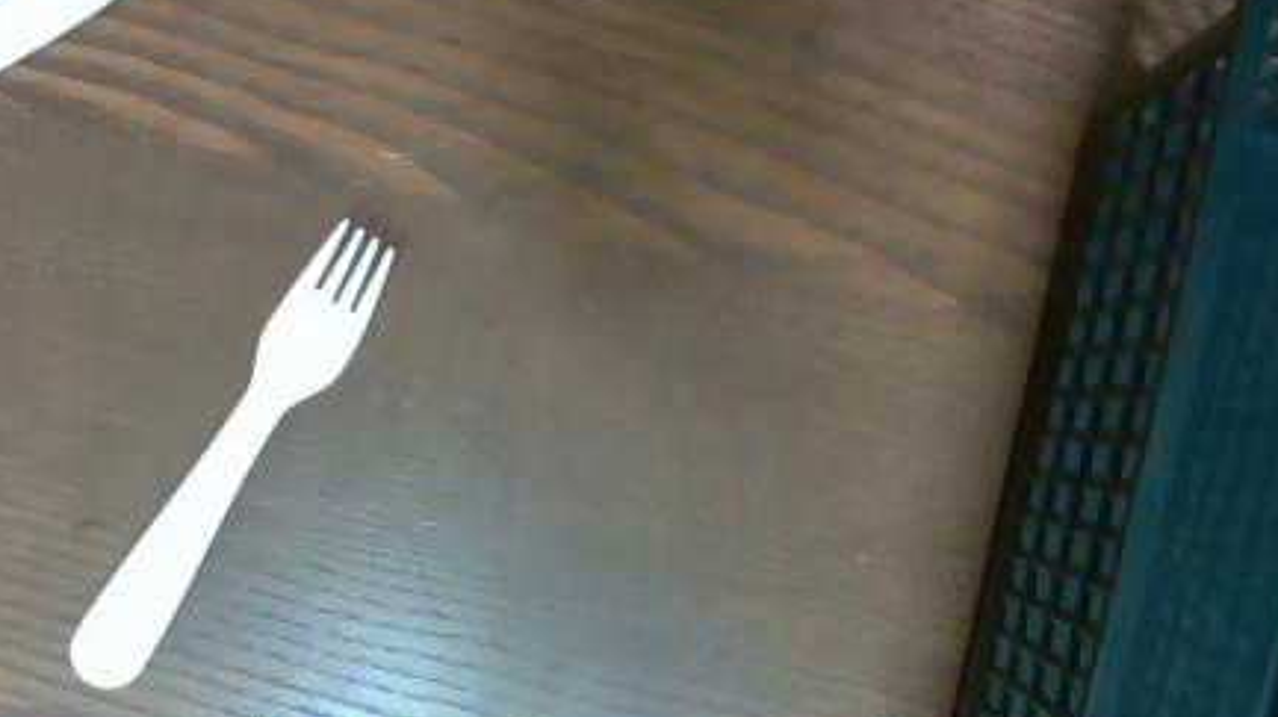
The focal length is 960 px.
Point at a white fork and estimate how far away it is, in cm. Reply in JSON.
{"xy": [308, 340], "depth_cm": 29.1}
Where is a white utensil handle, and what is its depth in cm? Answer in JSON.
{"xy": [131, 615], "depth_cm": 29.4}
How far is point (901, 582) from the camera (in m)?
0.31
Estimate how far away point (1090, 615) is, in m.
0.24
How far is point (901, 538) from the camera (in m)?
0.31
